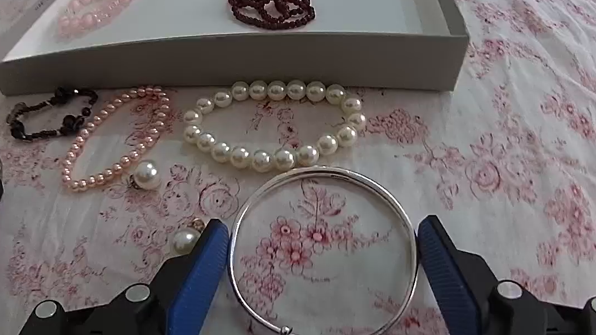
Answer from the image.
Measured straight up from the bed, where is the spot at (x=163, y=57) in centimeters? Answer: Its height is 2.3 cm.
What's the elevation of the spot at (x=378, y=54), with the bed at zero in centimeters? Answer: Its height is 2.4 cm.
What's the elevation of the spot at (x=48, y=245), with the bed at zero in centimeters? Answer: It's 0.0 cm up.
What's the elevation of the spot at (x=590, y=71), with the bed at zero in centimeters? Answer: It's 0.0 cm up.
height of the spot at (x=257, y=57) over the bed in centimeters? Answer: Its height is 2.1 cm.
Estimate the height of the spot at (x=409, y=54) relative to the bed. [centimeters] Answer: Its height is 2.4 cm.
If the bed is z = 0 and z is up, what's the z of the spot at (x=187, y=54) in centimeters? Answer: It's 2.4 cm up.
